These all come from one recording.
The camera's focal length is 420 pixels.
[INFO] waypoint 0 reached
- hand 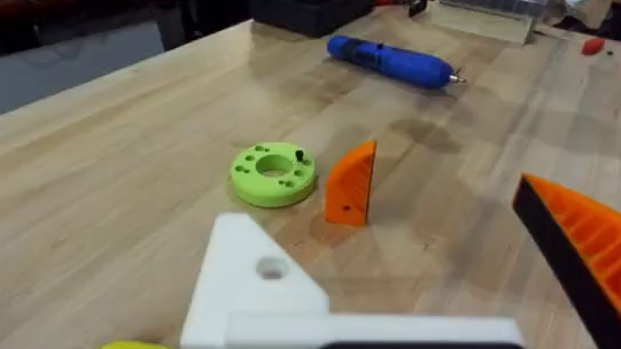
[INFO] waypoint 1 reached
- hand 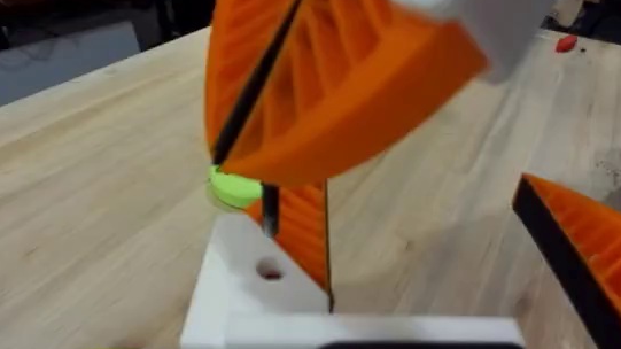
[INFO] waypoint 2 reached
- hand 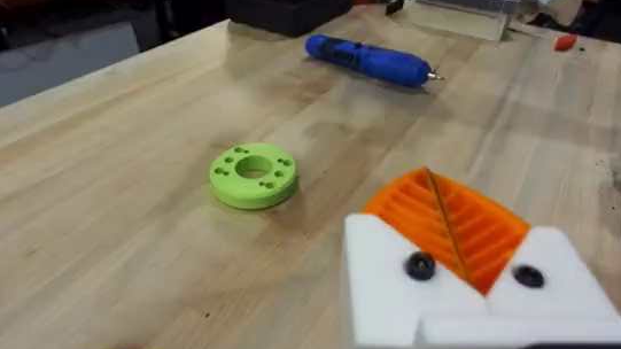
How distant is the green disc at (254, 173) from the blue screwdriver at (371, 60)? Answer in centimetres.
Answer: 28.4 centimeters.
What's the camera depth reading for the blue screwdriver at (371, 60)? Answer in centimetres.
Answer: 62.1 centimeters.
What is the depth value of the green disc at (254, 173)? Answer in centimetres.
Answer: 45.1 centimeters.
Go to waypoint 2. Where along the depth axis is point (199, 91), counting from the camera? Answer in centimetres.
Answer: 60.0 centimeters.
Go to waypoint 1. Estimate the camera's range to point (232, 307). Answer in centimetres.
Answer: 11.2 centimeters.
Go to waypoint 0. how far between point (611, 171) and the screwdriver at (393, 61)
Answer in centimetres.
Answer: 31.6 centimeters.
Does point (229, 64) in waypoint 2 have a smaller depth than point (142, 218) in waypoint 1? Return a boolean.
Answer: False
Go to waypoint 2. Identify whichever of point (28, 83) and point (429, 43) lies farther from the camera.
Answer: Point (28, 83).
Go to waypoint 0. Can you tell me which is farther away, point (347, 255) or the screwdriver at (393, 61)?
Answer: The screwdriver at (393, 61).
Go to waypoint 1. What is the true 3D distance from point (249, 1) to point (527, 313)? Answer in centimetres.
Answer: 32.3 centimeters.
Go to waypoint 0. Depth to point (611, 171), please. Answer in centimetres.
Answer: 47.2 centimeters.
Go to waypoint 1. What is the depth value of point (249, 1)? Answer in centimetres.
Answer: 12.7 centimeters.
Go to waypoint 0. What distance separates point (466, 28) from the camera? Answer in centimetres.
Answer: 80.9 centimeters.
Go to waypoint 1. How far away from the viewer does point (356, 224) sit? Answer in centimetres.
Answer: 40.1 centimeters.
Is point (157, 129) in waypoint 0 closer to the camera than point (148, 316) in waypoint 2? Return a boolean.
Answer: False
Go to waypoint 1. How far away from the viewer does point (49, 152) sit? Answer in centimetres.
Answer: 47.9 centimeters.
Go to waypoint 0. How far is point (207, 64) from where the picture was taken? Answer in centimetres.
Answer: 67.3 centimeters.
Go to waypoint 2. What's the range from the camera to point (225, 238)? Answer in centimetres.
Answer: 38.4 centimeters.
